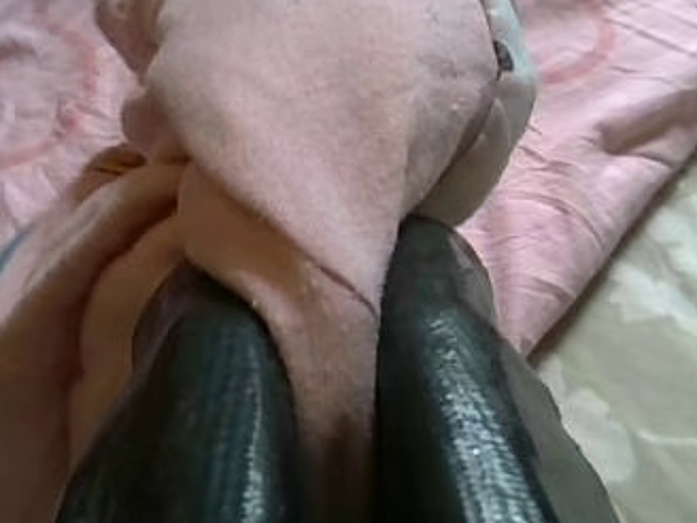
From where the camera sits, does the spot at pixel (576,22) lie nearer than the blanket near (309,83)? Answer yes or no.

No

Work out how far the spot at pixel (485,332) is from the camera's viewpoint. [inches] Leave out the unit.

3

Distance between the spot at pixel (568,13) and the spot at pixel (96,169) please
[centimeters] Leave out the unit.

45

